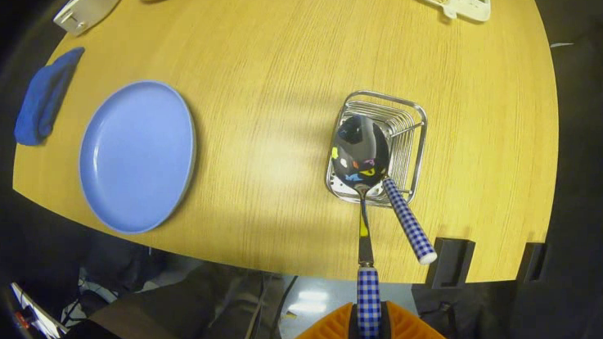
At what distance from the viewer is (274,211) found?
0.309 m

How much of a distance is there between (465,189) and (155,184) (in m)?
0.400

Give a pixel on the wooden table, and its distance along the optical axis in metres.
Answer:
[267,60], 0.318 metres

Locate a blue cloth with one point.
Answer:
(45, 97)

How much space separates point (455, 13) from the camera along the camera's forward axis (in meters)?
0.295

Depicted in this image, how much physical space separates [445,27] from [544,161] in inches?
11.55

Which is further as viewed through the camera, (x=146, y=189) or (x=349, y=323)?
(x=146, y=189)

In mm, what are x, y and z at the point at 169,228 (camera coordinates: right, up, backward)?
(-176, -78, -312)

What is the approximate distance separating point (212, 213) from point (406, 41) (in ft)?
1.176

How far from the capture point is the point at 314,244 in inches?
12.03

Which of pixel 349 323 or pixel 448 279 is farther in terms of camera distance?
pixel 448 279

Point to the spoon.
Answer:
(362, 141)

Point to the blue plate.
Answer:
(137, 155)

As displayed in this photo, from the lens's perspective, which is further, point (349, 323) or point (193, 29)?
point (193, 29)

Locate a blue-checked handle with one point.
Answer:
[408,219]

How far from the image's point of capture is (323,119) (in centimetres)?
31.2

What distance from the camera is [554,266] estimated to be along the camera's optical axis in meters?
0.278

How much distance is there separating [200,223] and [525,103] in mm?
509

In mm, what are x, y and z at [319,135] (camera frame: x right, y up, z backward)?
(20, 45, -311)

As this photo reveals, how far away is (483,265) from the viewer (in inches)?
11.57

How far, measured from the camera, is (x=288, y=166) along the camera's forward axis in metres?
0.310

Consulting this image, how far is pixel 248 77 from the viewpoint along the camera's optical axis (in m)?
0.317

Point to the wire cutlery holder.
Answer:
[408, 116]
